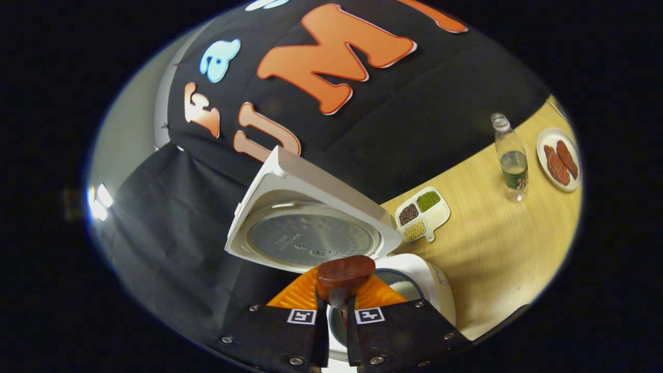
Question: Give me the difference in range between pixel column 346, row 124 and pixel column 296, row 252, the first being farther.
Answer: The range offset of pixel column 346, row 124 beyond pixel column 296, row 252 is 22.5 cm.

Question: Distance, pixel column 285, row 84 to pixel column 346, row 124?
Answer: Going straight from pixel column 285, row 84 to pixel column 346, row 124 covers 23.6 cm.

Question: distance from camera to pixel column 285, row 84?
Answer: The distance between the lens and pixel column 285, row 84 is 38.5 cm.

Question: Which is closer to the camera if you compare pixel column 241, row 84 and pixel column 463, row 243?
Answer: Of pixel column 241, row 84 and pixel column 463, row 243, the lower depth value goes to pixel column 463, row 243.

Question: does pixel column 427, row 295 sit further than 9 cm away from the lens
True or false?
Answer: True

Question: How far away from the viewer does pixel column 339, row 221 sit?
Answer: Measured from the camera, pixel column 339, row 221 is 17.1 cm away.

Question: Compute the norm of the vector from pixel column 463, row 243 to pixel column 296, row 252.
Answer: Measured in 3D, the distance from pixel column 463, row 243 to pixel column 296, row 252 is 35.6 cm.

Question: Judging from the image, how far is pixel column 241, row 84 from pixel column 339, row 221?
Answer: A string stretched from pixel column 241, row 84 to pixel column 339, row 221 would measure 58.9 cm.

